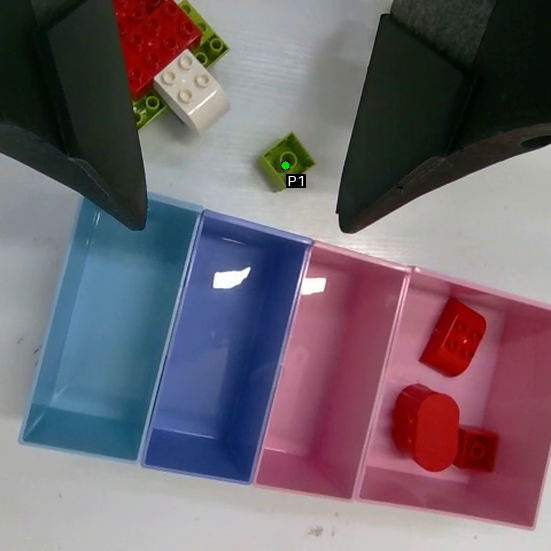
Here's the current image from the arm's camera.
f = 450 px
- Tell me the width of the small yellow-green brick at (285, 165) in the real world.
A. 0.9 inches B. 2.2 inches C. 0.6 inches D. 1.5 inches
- D
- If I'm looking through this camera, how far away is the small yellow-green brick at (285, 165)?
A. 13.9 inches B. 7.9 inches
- A
